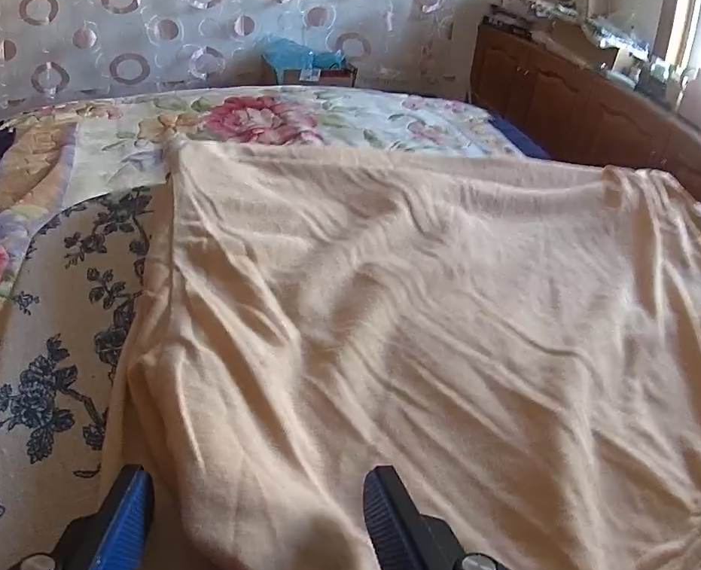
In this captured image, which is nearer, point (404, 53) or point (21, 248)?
point (21, 248)

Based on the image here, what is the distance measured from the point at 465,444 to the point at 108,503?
0.114 metres

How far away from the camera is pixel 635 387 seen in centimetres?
18.5

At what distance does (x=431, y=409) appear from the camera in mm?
157

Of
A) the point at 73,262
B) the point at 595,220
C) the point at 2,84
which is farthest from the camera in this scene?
the point at 2,84

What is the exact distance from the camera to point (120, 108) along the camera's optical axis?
39.48 inches

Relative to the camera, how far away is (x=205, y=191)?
19.5cm

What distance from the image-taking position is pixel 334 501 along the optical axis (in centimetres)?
12.0

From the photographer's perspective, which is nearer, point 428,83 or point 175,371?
point 175,371

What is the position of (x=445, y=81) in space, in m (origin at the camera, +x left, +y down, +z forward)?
(-0.484, -0.974, 2.048)

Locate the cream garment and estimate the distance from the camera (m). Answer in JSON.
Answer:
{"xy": [415, 324], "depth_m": 0.182}

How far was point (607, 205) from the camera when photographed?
30.5 centimetres

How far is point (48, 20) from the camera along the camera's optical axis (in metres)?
1.276

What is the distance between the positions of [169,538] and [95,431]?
0.157ft

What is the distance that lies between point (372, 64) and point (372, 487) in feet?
6.735

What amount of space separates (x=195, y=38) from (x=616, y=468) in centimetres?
189.9

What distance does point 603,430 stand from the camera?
0.536 feet

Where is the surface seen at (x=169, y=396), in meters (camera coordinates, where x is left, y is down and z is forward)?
(0.051, 0.031, 0.121)
